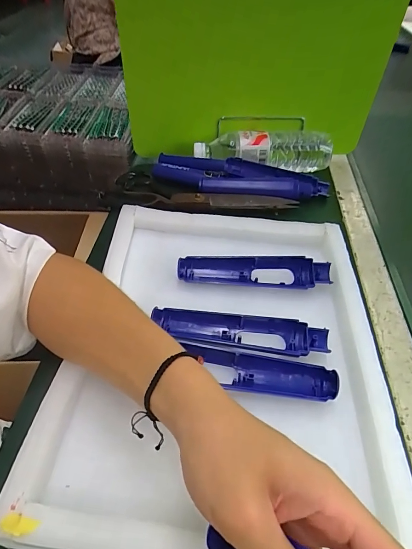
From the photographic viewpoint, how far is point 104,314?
0.295m

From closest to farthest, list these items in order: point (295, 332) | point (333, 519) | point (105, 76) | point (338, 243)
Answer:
point (333, 519) < point (295, 332) < point (338, 243) < point (105, 76)

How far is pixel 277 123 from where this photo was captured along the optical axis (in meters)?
0.606

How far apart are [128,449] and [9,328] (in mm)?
150

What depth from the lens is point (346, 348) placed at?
0.331m

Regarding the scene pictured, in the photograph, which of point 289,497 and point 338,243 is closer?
point 289,497

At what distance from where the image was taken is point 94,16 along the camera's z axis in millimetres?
1336

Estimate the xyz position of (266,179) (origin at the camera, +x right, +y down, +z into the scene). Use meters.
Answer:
(0.093, -0.147, 0.534)

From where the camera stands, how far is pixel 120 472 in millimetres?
268

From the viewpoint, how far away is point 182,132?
505mm

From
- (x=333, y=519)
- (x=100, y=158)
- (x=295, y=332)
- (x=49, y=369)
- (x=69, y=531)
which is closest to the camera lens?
(x=333, y=519)

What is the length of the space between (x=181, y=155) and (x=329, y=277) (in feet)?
1.064

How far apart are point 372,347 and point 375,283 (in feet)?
0.470

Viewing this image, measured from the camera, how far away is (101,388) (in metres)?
0.300

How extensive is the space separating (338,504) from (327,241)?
0.313m

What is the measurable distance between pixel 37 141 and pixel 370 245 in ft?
2.619

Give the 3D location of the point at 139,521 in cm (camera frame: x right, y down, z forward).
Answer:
(-4.4, 16.4, 22.9)

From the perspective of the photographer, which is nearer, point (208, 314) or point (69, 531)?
point (69, 531)

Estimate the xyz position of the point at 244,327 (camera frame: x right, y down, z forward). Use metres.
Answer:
(0.040, 0.054, 0.355)

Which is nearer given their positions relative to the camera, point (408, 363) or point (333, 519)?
point (333, 519)

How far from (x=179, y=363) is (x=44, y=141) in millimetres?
829

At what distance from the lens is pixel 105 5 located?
1.283 meters

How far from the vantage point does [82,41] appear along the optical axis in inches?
56.42
